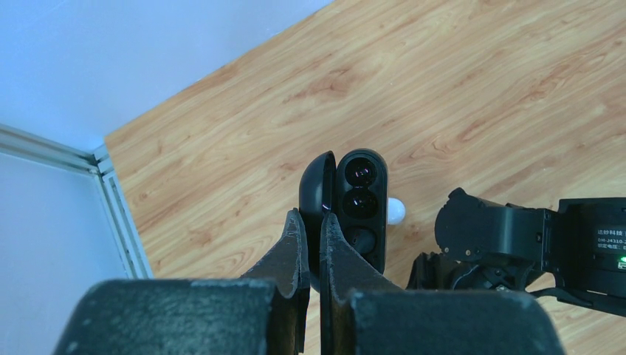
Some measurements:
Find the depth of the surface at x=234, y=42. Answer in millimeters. 568 mm
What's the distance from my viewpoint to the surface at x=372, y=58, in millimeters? 558 mm
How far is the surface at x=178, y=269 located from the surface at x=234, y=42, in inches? 16.0 in
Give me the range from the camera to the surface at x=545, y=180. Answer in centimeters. 47.1 cm
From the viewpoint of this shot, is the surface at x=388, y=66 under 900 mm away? Yes
